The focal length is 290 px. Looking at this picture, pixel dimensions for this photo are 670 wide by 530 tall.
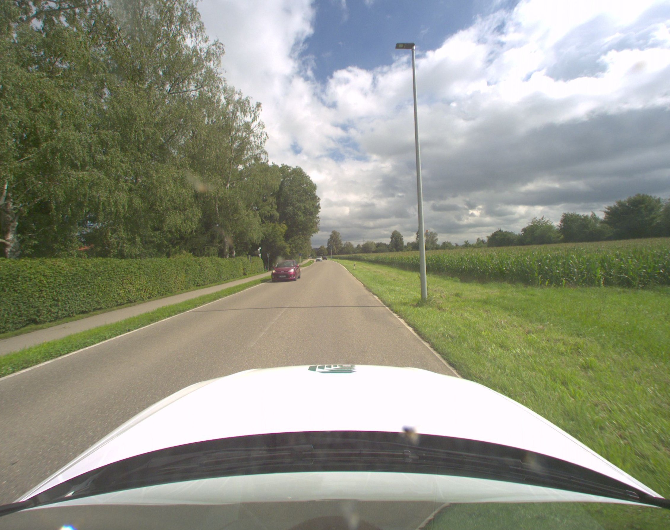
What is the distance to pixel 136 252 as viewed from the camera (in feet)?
52.7

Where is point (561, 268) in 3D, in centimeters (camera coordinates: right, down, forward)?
(1008, 14, 1314)

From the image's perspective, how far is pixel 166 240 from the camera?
19603 millimetres

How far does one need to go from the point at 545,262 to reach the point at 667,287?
13.5 feet

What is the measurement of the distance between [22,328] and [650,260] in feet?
83.9

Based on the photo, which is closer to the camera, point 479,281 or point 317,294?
point 317,294

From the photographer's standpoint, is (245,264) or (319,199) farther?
(319,199)

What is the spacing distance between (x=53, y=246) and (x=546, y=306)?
18.6m

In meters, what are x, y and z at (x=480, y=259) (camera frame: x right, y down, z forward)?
(8.95, -0.37, 18.03)

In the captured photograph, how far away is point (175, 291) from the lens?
19.0 m

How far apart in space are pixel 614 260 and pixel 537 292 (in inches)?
216

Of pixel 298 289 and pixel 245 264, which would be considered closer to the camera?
pixel 298 289

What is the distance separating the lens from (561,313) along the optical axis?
22.7ft

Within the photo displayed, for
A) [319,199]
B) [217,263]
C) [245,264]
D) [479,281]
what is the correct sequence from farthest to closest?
[319,199]
[245,264]
[217,263]
[479,281]

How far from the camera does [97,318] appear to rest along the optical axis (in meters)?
11.4

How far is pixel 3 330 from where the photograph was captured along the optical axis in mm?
8836

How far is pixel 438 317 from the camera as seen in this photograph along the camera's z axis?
7132mm

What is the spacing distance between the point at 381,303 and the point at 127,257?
16.1 m

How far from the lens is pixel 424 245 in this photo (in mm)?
8962

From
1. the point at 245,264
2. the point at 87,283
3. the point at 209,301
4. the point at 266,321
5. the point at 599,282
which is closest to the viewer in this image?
the point at 266,321

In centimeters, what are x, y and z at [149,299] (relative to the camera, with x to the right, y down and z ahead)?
(-1039, 190, 1588)

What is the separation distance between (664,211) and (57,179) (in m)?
77.0

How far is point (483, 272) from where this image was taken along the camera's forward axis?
17.7m
